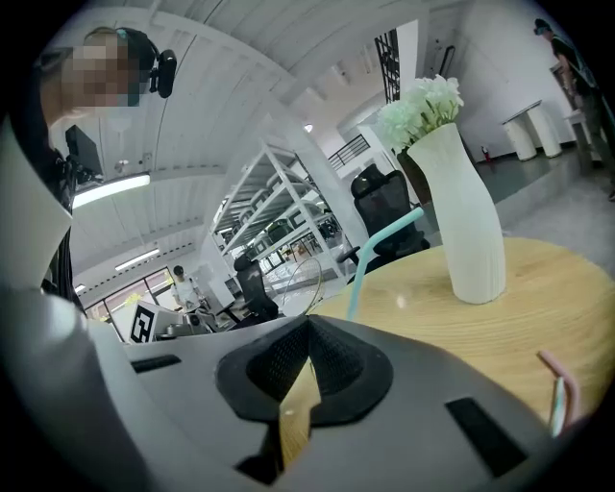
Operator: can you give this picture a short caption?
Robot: round table in a busy workshop
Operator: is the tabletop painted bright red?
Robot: no, it's light wood
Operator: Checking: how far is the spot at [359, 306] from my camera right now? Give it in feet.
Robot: 1.0 ft
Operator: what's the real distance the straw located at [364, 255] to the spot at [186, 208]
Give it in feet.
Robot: 12.6 ft
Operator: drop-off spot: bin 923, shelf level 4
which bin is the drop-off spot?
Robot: bin 923
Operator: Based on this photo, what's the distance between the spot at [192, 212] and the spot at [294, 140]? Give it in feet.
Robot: 10.1 ft
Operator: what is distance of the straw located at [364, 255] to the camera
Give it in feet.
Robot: 0.4 ft
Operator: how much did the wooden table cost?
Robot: i can't tell what it cost from a photo.
